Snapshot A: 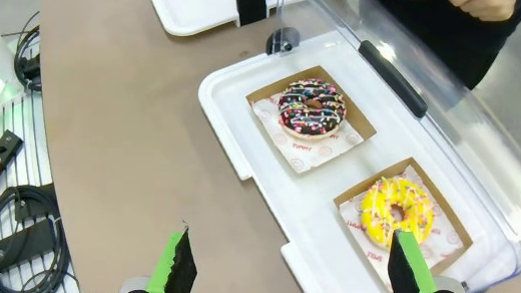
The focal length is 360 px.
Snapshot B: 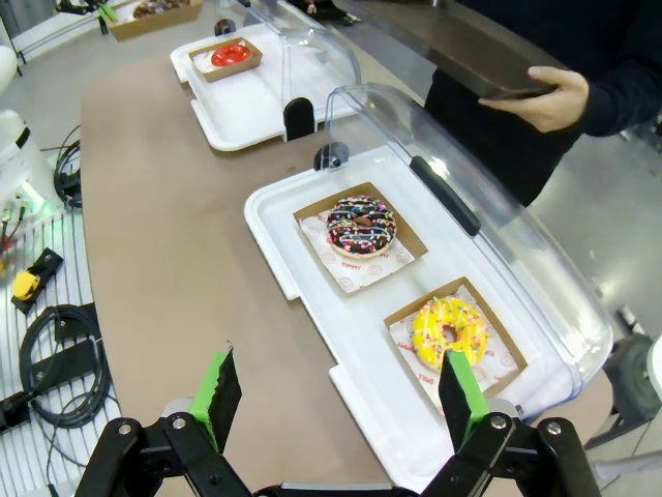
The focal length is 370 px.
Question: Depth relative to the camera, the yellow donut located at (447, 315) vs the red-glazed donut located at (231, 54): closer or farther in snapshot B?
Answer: closer

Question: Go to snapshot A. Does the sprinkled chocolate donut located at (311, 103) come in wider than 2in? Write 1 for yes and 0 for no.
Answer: 1

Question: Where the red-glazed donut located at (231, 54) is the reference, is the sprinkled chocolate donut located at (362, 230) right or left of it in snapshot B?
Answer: right

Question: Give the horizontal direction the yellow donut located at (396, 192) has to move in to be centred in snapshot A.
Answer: left

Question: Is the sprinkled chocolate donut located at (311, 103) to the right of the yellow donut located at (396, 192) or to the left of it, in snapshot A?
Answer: left

